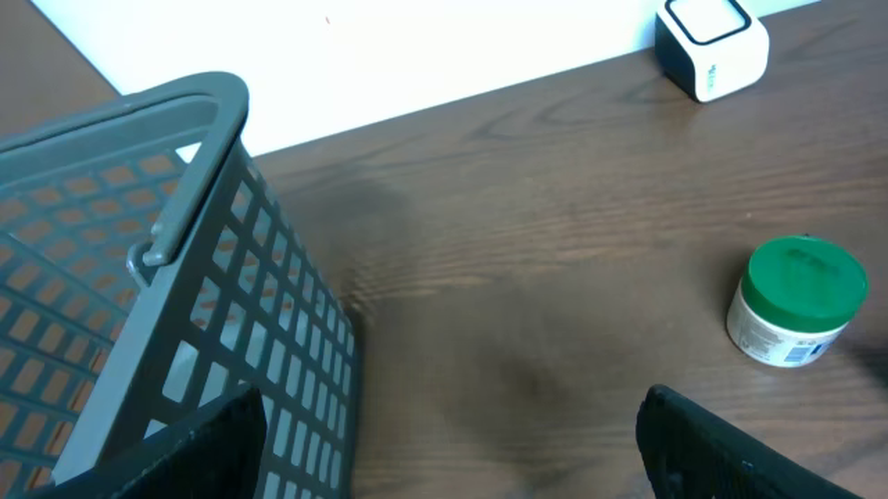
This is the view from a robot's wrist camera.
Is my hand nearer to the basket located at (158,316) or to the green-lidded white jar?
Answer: The basket
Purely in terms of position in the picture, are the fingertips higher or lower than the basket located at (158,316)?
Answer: Lower
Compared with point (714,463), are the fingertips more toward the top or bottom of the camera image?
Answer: Top
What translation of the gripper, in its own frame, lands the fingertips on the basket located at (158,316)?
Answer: 4.4 inches to the left, 1.1 inches down and 2.9 inches forward
